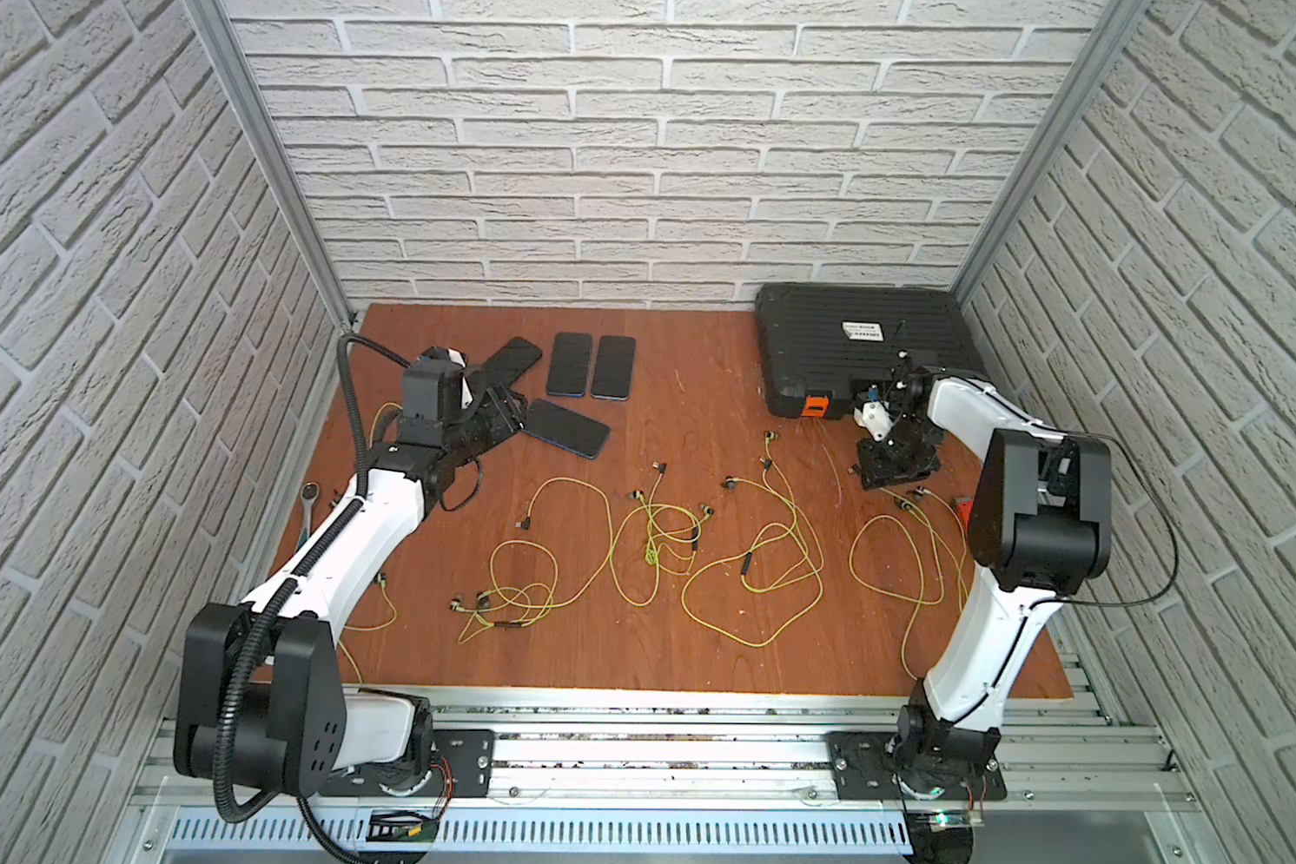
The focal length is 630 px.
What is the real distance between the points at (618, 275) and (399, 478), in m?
0.717
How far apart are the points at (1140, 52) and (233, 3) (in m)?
1.186
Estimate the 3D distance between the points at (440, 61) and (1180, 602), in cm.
117.3
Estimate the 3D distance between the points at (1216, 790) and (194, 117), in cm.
147.4
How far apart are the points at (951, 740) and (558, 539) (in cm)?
54.4
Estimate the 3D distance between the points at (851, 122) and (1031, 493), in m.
0.647
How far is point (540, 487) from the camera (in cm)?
99.7
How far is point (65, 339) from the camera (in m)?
0.622
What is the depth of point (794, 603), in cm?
88.6
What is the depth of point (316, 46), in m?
0.877
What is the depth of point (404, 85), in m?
0.919
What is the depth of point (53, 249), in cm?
60.7
